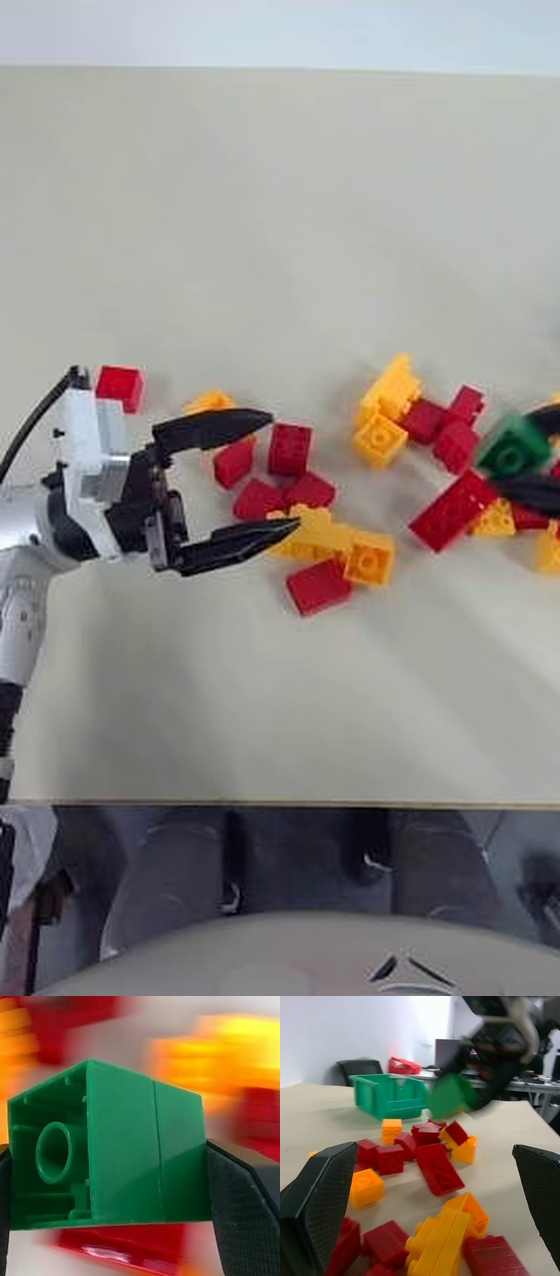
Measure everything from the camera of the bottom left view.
I'm about to grab the green block @ <105, 1146>. How wide is it in centimeters? Leave out the unit. 5.0
I want to know how far the green block @ <105, 1146> is from the camera. Answer in centimeters. Leave out the unit. 8.4
